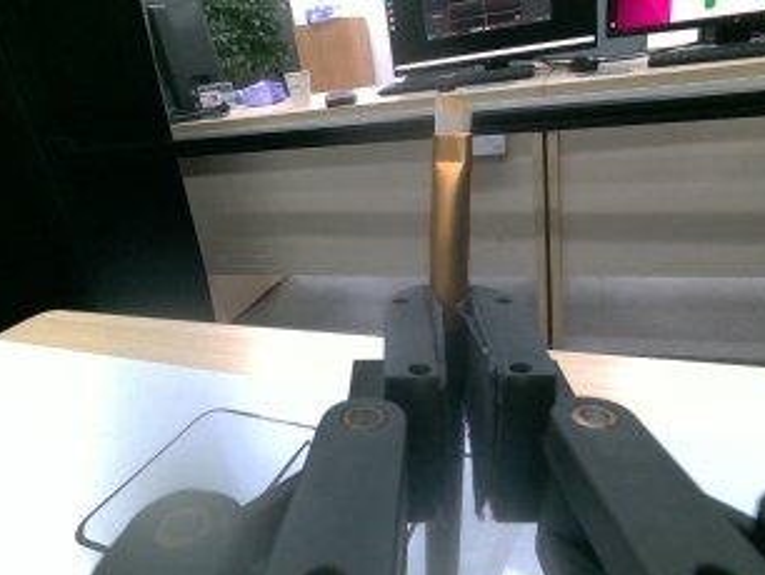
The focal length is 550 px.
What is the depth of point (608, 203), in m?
1.34
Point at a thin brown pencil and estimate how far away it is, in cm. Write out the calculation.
Position in the image: (448, 226)
Endpoints: (448, 308), (453, 98)
Size in pixels = √((453 − 448)² + (308 − 98)²) = 210 px
Real size ≈ 4.0 cm
Depth = focal length × real size ÷ size in pixels = 550 × 4.0 ÷ 210 = 10.5 cm
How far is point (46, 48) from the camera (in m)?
1.28
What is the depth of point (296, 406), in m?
0.37
